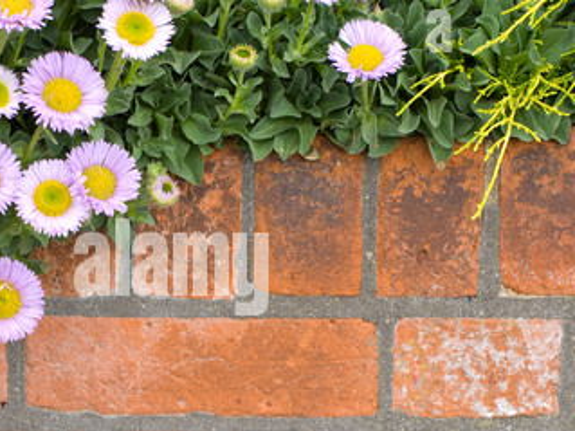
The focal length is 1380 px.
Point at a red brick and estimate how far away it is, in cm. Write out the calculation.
Pixel: (202, 368)
Edge pixels: (29, 365), (375, 368)
Size in the image = sqrt((375 - 29)^2 + (368 - 365)^2) = 346 px
True size ≈ 22.0 cm
Depth = focal length * true size / size in the image = 1380 * 22.0 / 346 = 87.7 cm
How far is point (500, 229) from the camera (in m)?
0.86
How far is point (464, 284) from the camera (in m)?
0.87
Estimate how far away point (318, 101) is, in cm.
83.8
